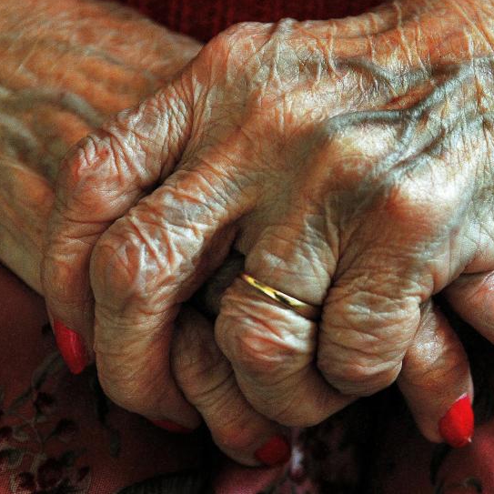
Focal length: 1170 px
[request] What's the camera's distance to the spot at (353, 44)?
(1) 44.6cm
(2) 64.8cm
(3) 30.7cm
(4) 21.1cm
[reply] 3
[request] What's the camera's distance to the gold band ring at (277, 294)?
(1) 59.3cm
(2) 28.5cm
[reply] 2
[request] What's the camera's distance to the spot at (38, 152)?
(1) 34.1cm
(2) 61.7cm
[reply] 1
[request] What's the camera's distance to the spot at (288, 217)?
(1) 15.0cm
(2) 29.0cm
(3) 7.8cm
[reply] 2
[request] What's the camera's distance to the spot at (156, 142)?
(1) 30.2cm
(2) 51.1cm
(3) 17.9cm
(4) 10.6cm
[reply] 1
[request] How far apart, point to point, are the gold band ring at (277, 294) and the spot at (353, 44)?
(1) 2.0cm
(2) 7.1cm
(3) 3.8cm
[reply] 2
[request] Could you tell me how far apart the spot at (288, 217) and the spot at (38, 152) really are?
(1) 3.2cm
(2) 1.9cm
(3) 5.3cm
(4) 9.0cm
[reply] 4
